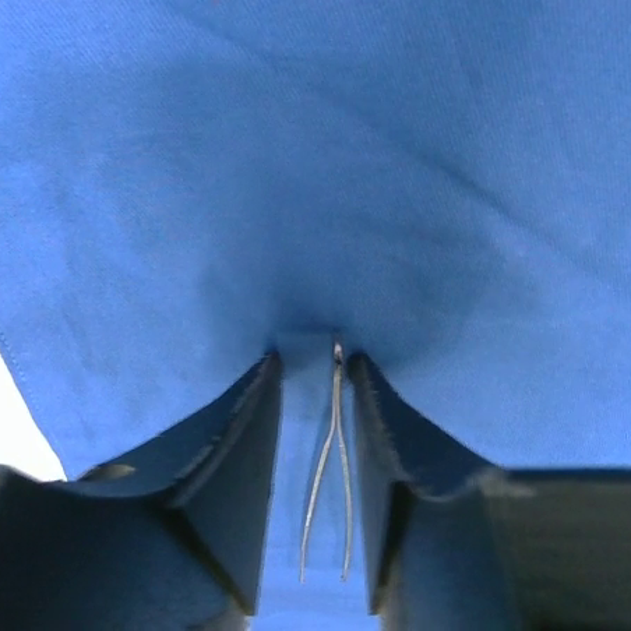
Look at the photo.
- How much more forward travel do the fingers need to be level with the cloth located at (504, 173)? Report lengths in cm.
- 0.6cm
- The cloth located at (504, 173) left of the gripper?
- no
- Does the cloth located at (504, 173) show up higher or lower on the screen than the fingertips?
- higher
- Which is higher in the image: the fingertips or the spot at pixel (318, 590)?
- the fingertips
